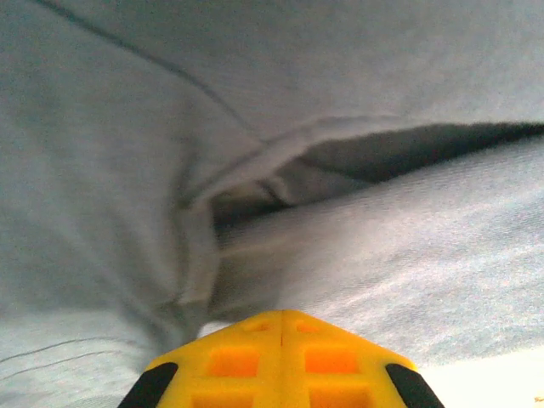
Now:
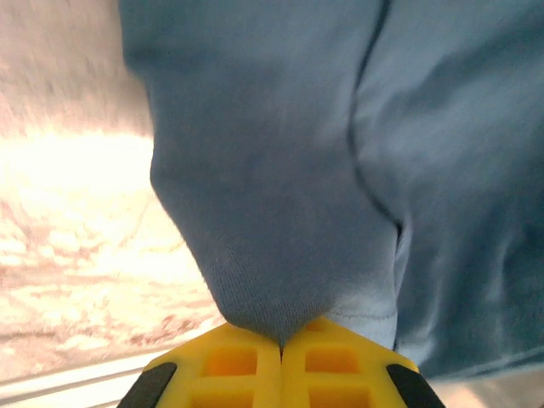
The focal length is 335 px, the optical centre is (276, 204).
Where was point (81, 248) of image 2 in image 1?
out of view
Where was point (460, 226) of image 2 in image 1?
out of view
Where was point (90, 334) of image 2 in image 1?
out of view
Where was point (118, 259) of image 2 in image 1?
out of view
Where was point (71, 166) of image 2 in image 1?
out of view
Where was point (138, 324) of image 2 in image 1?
out of view
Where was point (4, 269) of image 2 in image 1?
out of view
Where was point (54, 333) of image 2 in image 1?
out of view
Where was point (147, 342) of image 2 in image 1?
out of view
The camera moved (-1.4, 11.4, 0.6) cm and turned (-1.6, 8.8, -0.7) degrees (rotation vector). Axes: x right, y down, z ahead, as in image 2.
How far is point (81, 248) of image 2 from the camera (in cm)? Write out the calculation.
In image 1: out of view, so can't triangulate
Estimated depth: about 13.9 cm
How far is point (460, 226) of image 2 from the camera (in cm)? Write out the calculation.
In image 1: out of view, so can't triangulate
Estimated depth: about 20.9 cm
